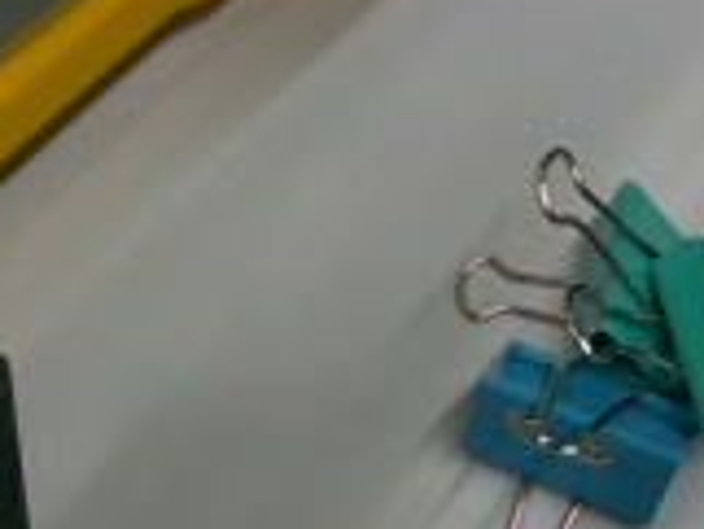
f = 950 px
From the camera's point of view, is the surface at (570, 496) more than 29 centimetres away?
No

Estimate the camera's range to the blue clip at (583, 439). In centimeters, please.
18.3 centimetres

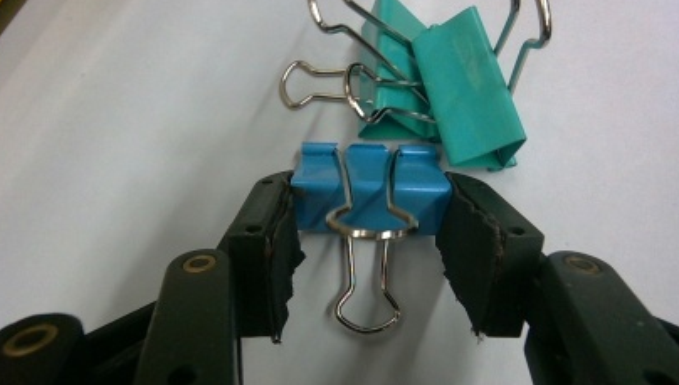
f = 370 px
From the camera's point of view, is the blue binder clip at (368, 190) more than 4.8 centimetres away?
Yes

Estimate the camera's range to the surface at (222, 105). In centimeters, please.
12.8 centimetres

